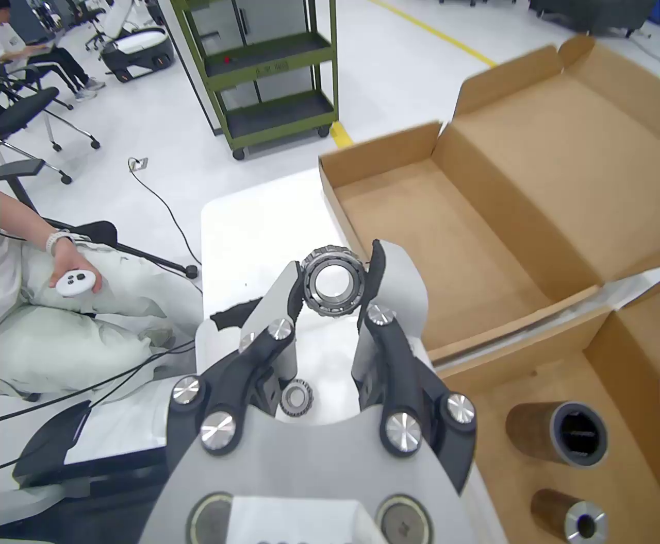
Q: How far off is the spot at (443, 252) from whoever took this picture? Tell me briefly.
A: 34.0 centimetres, roughly.
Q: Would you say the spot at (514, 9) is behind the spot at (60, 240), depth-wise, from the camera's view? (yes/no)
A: Yes.
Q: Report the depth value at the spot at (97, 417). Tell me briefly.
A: Looks like 50.1 centimetres.
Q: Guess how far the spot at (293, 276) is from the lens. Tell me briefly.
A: Around 11.5 centimetres.
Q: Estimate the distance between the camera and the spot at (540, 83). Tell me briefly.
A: Somewhere near 35.1 centimetres.
